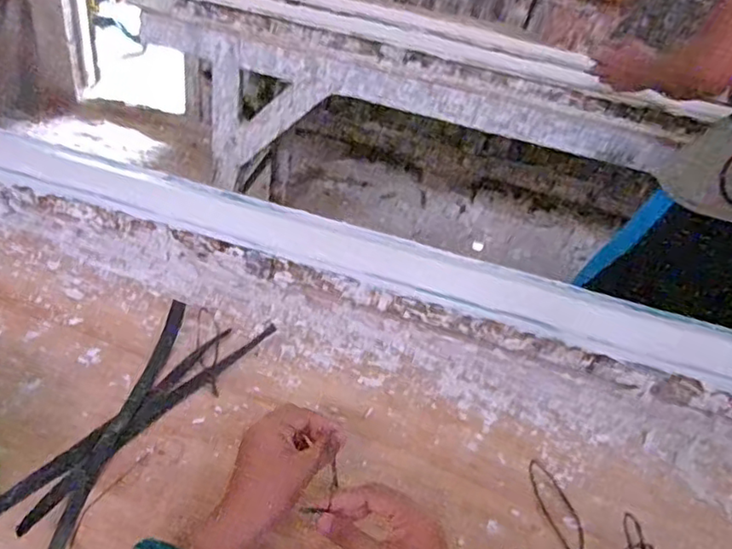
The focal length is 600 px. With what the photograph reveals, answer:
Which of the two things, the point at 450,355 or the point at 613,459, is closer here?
the point at 613,459

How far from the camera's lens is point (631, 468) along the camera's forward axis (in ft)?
2.025

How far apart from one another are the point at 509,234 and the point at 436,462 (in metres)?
2.051

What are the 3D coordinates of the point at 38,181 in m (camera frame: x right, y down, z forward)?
(-0.413, -0.118, 0.717)

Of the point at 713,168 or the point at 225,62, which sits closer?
the point at 713,168

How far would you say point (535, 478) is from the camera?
1.900 feet

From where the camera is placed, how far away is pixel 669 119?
139.2cm

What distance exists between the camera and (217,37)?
1.485 m

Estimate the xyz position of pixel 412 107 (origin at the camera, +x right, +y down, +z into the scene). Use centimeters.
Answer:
(9.9, -38.3, 147.1)

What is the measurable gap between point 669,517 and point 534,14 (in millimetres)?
2018

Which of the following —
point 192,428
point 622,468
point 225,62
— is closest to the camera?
point 192,428

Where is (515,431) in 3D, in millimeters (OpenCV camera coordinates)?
(149, 162, 622)

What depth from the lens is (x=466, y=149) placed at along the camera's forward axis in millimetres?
2620

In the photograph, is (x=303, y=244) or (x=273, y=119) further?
(x=273, y=119)

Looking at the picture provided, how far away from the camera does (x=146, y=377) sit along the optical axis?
1.887 ft

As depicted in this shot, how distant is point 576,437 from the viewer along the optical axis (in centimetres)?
63.3

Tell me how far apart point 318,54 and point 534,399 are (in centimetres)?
109.7

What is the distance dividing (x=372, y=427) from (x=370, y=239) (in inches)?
9.56

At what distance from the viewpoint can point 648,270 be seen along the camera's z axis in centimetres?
121.3

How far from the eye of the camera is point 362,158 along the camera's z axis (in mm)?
2649

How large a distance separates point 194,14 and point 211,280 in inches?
41.99

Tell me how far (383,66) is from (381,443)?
110.8 cm

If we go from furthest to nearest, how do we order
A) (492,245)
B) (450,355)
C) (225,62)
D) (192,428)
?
(492,245), (225,62), (450,355), (192,428)
